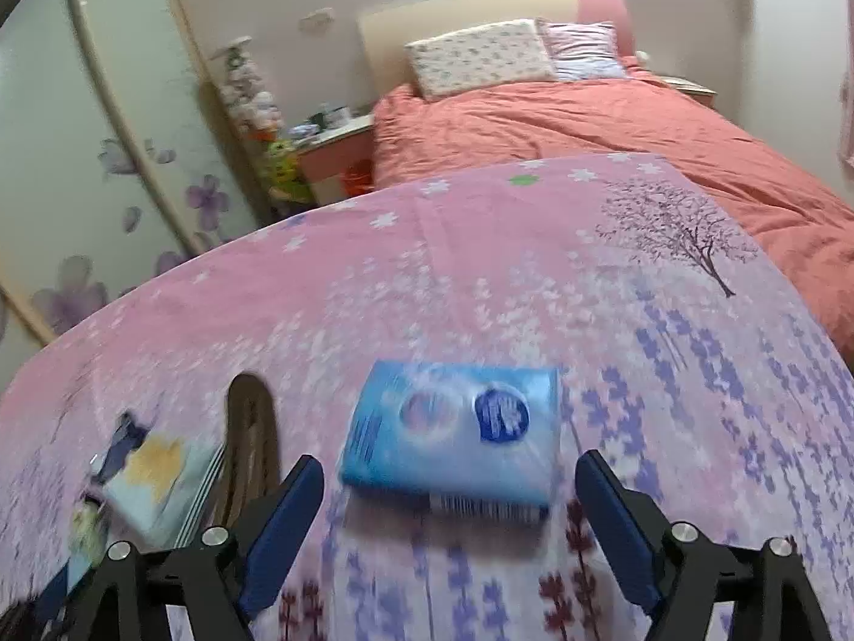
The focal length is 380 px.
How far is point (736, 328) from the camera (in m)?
0.14
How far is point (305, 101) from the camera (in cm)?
160.0
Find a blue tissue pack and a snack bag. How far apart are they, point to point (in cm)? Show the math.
Blue tissue pack: at (452, 438), depth ≈ 11.6 cm
Snack bag: at (153, 487), depth ≈ 11.9 cm
Offset in the image plane ≈ 13.5 cm
Depth offset = 11.9 - 11.6 = 0.3 cm
Distance = √(offset in the image plane² + depth offset²) = √(13.5² + 0.3²) = 13.5 cm
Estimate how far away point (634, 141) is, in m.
0.91
